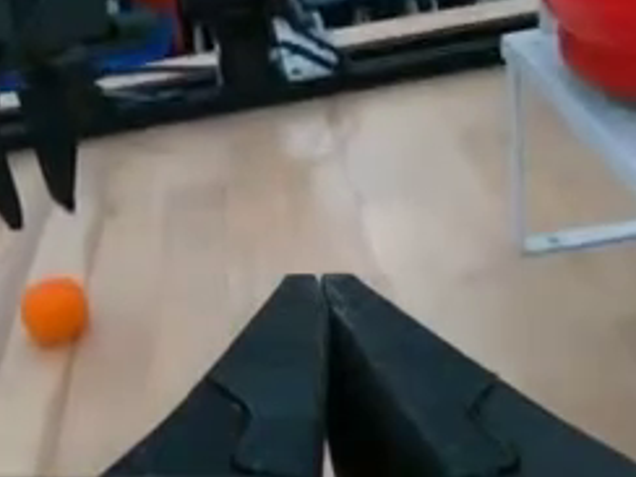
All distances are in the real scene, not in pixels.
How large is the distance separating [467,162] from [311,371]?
1.888ft

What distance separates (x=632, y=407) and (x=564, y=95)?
0.490 feet

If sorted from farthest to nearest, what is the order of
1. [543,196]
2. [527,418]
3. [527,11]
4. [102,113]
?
1. [527,11]
2. [102,113]
3. [543,196]
4. [527,418]

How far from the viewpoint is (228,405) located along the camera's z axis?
0.070m

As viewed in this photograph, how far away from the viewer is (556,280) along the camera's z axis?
1.655 ft

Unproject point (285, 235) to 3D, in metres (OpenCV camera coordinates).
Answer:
(-0.024, -0.003, 0.581)

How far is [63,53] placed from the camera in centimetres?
41.3

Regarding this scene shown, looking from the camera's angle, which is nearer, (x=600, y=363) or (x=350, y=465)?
(x=350, y=465)

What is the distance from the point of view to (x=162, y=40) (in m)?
0.468

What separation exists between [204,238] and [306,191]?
0.088 meters

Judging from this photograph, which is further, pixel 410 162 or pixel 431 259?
pixel 410 162

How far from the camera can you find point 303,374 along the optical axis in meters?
0.077

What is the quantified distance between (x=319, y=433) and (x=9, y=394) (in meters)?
0.448

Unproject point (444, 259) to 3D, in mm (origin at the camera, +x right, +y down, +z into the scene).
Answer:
(77, 12, 537)

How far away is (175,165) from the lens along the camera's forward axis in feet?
2.302

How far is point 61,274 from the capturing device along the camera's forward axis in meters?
0.574

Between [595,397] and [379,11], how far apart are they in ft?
6.964

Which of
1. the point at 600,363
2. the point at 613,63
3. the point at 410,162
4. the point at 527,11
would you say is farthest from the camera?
the point at 527,11

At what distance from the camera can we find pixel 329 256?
21.74 inches

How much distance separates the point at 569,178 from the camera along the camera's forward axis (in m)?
0.595

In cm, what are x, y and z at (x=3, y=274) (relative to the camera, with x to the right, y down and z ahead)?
(-22.4, 2.6, 58.4)

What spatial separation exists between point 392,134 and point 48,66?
0.342m

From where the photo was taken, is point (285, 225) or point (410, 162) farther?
point (410, 162)
